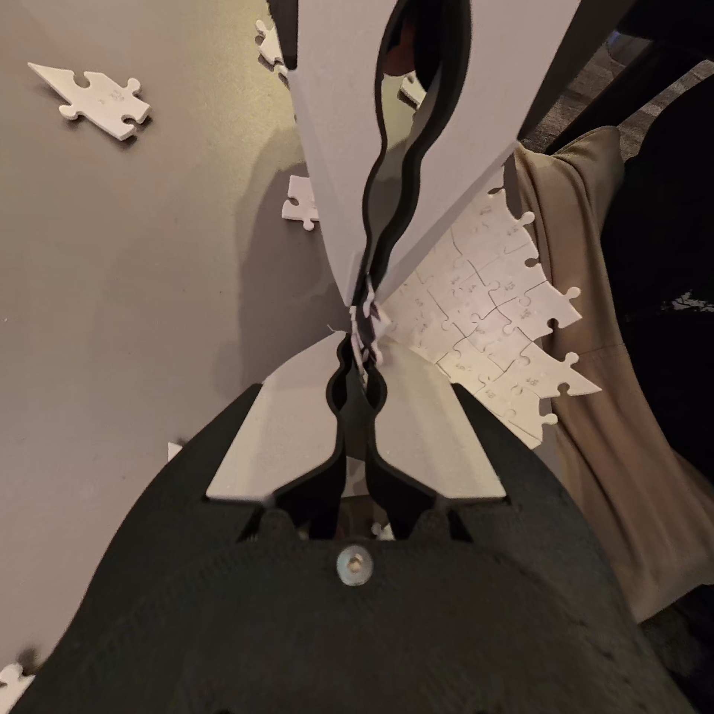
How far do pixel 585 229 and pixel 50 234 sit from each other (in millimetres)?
382

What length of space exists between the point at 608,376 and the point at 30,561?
1.250ft

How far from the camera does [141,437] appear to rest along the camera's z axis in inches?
5.00

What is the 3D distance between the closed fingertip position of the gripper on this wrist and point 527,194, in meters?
0.264

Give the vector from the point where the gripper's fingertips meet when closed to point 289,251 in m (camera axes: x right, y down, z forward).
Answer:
(-0.037, -0.046, 0.017)

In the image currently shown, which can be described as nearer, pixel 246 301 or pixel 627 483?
pixel 246 301

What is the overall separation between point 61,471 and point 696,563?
44.3 cm

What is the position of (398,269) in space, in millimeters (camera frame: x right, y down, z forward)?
(14, -29, 97)

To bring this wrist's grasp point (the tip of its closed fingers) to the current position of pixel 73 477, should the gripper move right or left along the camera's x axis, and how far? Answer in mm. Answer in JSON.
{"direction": "left", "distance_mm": 112}

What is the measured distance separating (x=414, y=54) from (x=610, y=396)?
0.982 ft

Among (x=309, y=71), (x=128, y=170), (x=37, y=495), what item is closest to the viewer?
(x=309, y=71)

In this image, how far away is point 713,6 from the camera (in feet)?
0.658

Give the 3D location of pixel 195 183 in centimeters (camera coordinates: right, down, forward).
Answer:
(-8.0, -8.6, 14.8)

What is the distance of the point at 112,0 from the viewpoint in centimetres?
14.6

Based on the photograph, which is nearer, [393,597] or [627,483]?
[393,597]

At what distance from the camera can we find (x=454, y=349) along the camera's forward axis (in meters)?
0.173

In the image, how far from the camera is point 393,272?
9.7cm

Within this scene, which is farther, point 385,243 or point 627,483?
point 627,483

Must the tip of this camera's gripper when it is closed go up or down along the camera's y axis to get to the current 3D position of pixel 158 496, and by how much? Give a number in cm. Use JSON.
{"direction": "down", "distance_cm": 3.9}

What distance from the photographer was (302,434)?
0.252 ft

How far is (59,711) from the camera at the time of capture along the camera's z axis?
0.118ft

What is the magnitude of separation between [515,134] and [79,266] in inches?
6.60

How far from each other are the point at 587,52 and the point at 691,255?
9.13 inches

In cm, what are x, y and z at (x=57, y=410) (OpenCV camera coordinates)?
(-11.9, 2.1, 11.9)

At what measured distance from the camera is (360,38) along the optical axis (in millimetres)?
65

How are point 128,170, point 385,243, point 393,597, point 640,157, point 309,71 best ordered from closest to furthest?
point 393,597 < point 309,71 < point 385,243 < point 128,170 < point 640,157

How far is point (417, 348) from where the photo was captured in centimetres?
16.8
